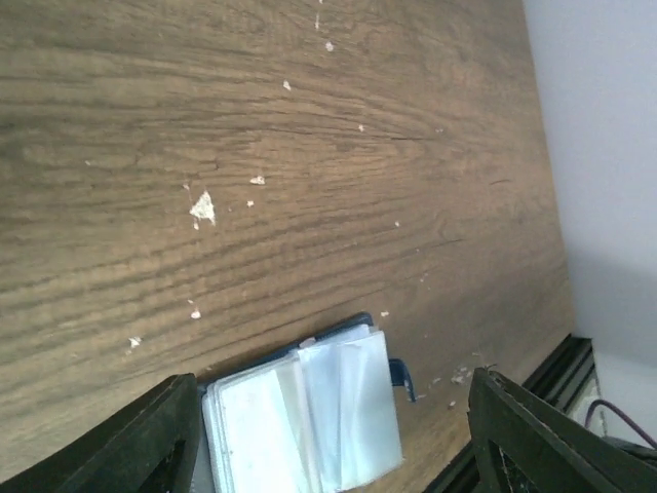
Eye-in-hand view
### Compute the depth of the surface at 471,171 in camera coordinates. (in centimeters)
45.5 centimeters.

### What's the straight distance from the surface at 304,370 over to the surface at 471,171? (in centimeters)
31.6 centimeters.

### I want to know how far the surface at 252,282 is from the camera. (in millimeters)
242 millimeters.

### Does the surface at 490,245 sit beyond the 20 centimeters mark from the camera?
Yes.

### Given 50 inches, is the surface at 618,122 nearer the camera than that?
Yes.

